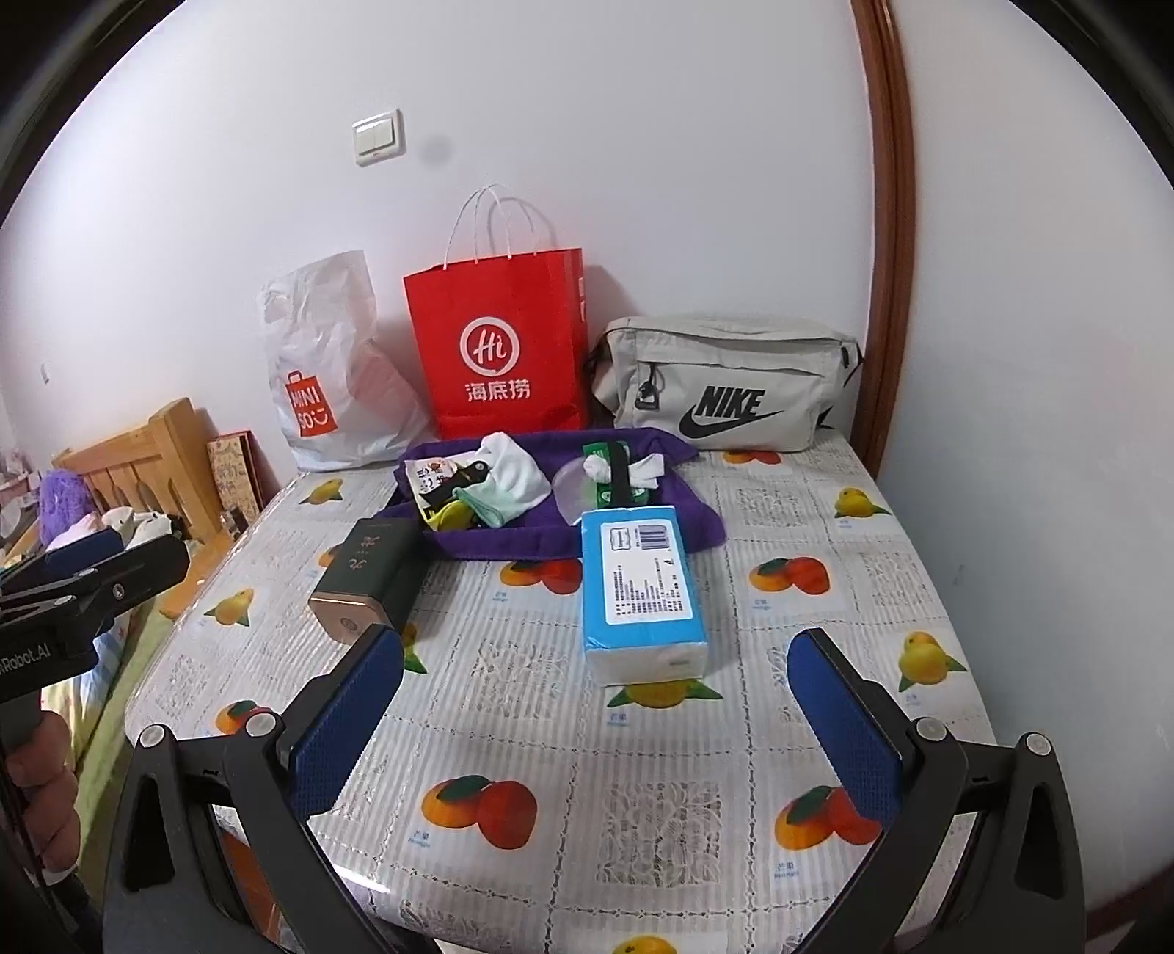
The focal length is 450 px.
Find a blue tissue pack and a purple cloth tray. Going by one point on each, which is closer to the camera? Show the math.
Blue tissue pack: at (642, 614), depth ≈ 32.3 cm
Purple cloth tray: at (540, 534), depth ≈ 44.4 cm
Comparison: 32.3 < 44.4
Answer: blue tissue pack
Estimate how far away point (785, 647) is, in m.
0.348
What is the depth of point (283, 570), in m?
0.458
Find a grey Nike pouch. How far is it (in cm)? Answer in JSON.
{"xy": [719, 382], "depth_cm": 56.5}
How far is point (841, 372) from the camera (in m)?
0.584
